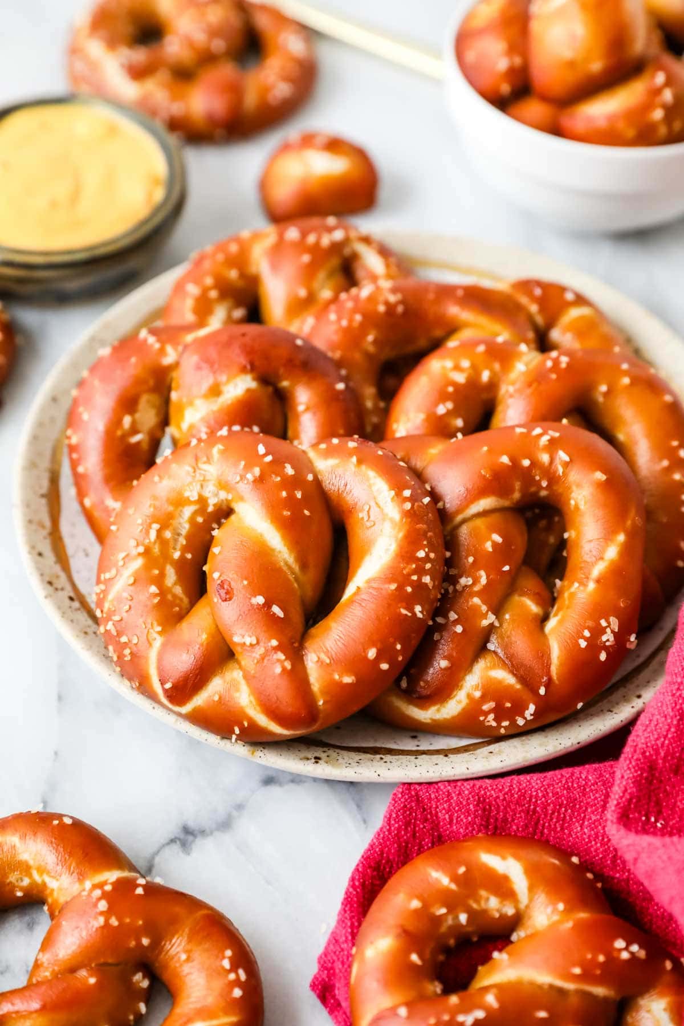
**More than 10 inches between the camera and the pretzel knot at (269, 582)?
A) Yes
B) No**
A)

**What is the distance between the camera and the spot at pixel (487, 42)?
A) 8.0 inches
B) 29.7 inches
C) 15.4 inches**
B)

**Depth estimate for the spot at pixel (235, 494), please.
A) 10.7 inches
B) 23.1 inches**
B)

**The spot at pixel (682, 514) is how far from the camera?
A) 13.8 inches
B) 4.4 inches
C) 24.4 inches
D) 7.8 inches**
C)

